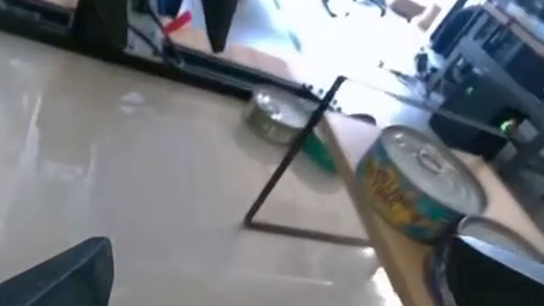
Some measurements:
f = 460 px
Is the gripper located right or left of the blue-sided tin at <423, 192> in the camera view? Left.
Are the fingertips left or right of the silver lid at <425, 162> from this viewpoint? Left.
